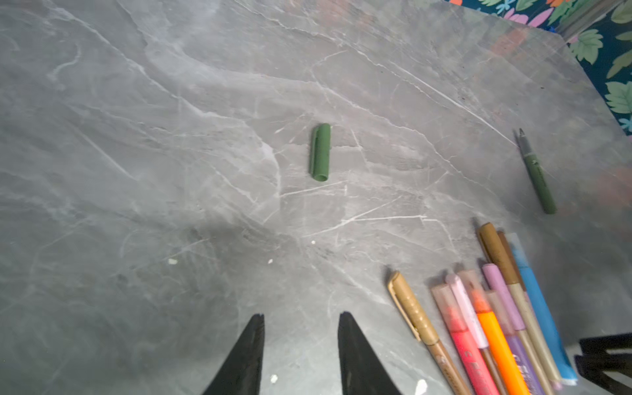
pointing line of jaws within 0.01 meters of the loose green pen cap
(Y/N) N
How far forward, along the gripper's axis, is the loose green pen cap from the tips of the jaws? About 0.146 meters
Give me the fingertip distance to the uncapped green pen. About 0.392 meters
